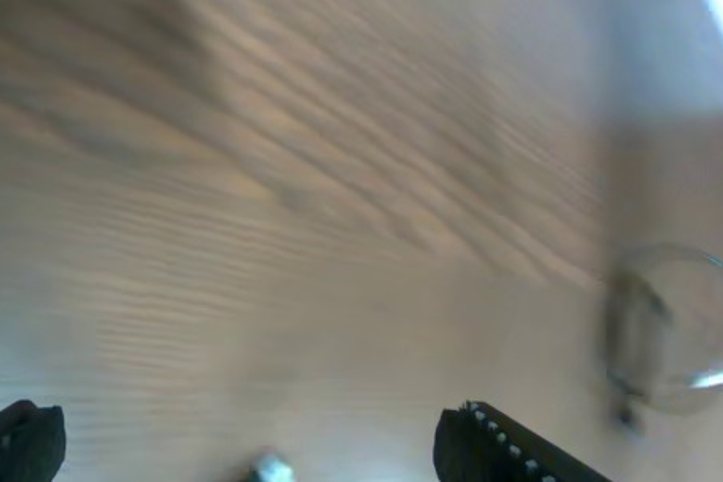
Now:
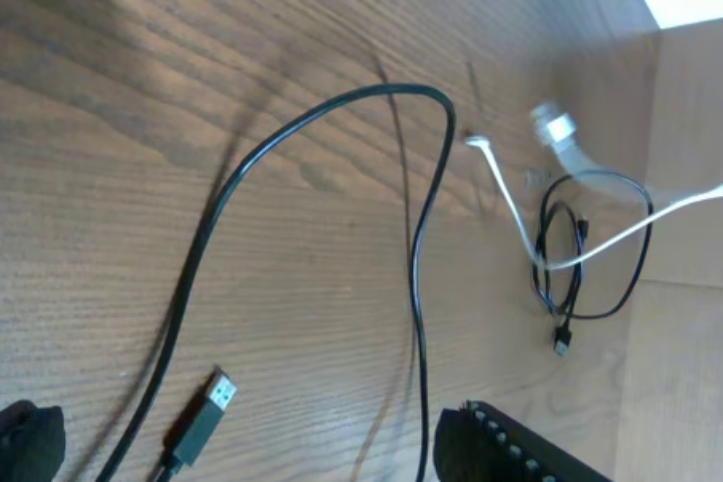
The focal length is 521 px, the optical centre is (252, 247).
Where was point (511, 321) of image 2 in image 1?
[571, 398]
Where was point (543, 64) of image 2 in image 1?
[640, 138]
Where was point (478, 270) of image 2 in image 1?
[545, 341]
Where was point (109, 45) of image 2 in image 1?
[235, 85]
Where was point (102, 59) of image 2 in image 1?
[227, 98]
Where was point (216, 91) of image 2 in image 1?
[323, 138]
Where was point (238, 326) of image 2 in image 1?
[309, 369]
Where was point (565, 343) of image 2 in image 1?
[625, 429]
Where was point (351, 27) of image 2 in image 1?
[458, 86]
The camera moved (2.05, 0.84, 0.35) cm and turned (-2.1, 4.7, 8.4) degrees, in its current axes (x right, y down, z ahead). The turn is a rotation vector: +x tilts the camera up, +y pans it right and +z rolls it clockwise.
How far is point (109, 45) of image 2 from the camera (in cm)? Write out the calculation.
In image 1: (235, 85)
Lens distortion: small
Corrected for the turn = (235, 85) rotated by (2.1, -4.7, -8.4) degrees = (166, 70)
Parallax in x = 166 − 109 = 57 px
Pixels from centre = 166 − 252 = -86 px
Depth = (focal length × move right − pixels from centre × move ahead) / parallax = (521 × 2.05 − (-86) × 0.35) / 57 = (1068.05 − (-30.1)) / 57 = 1098.15 / 57 = 19.3 cm
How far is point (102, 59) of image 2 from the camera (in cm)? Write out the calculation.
In image 1: (227, 98)
Lens distortion: small
Corrected for the turn = (227, 98) rotated by (2.1, -4.7, -8.4) degrees = (160, 84)
Parallax in x = 160 − 102 = 58 px
Pixels from centre = 160 − 252 = -92 px
Depth = (focal length × move right − pixels from centre × move ahead) / parallax = (521 × 2.05 − (-92) × 0.35) / 58 = (1068.05 − (-32.2)) / 58 = 1100.25 / 58 = 19.0 cm
